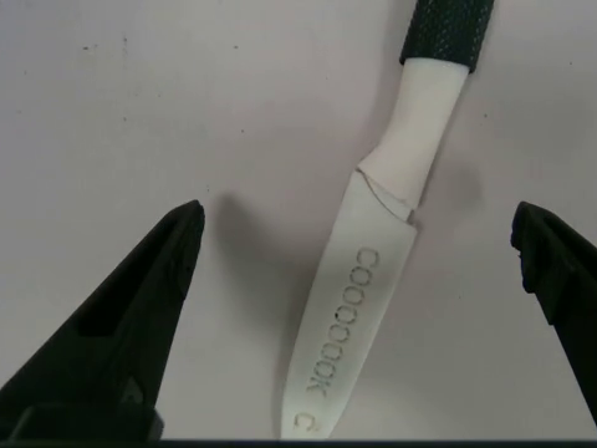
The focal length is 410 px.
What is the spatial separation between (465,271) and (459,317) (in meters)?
0.017

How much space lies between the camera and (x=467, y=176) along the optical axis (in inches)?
5.01

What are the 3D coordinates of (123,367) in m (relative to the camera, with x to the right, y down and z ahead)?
(-0.030, 0.025, 0.074)

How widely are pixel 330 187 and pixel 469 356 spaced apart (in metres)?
0.078

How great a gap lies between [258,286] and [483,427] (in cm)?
9.8

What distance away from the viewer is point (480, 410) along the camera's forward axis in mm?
144

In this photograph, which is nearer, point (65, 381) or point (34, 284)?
point (65, 381)

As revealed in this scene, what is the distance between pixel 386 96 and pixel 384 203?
0.112 ft

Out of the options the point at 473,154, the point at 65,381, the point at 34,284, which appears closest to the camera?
the point at 65,381

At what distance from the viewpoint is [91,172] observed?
0.144 m

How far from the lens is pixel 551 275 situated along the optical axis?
94mm

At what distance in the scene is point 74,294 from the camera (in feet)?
0.501

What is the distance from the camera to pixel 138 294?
0.274 ft

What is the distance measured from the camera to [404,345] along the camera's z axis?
14.2cm

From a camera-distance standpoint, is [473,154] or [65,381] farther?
[473,154]

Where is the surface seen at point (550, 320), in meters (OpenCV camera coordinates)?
(0.062, 0.024, 0.095)

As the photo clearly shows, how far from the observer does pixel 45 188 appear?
147 mm

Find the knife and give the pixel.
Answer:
(356, 311)
